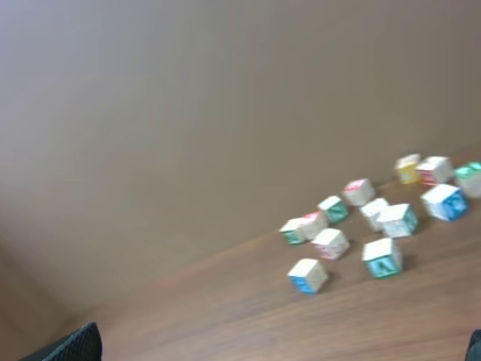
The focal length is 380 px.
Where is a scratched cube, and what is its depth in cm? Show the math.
Pixel: (382, 255)
Edges: (377, 240), (387, 276)
Size in pixels = √((387 − 377)² + (276 − 240)²) = 37 px
Physical size ≈ 4.1 cm
Distance = focal length × physical size ÷ size in pixels = 380 × 4.1 ÷ 37 = 42.1 cm
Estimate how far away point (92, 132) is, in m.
0.69
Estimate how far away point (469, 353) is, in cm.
9.4
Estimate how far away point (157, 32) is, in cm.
57.2
